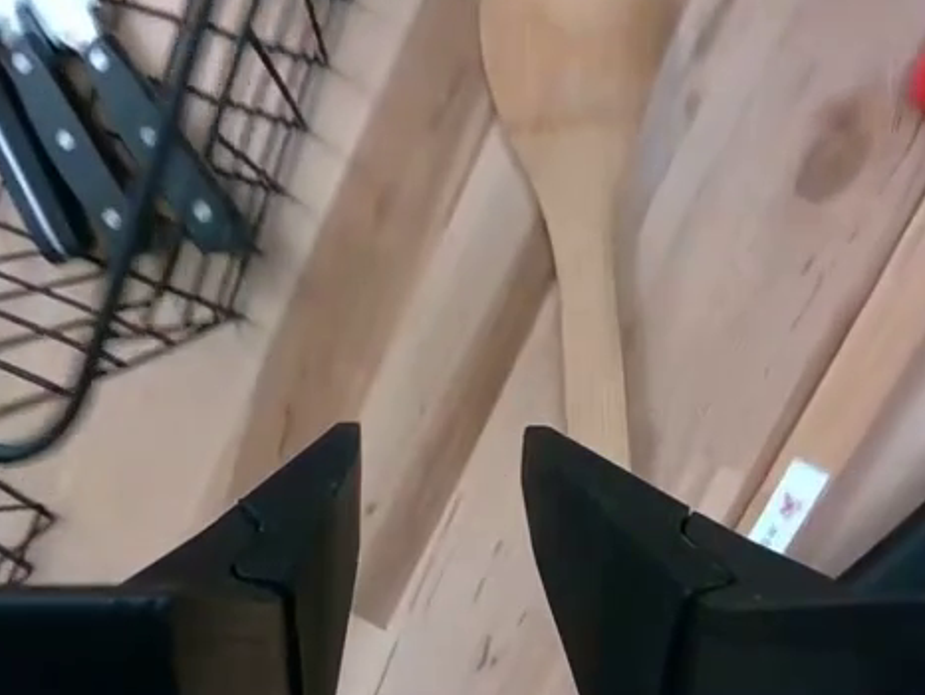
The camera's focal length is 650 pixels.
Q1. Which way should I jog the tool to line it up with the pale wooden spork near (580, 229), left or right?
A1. Right.

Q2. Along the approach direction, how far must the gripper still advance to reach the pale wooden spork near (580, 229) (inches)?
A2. 5.2 inches.

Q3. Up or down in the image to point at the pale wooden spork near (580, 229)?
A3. Up.

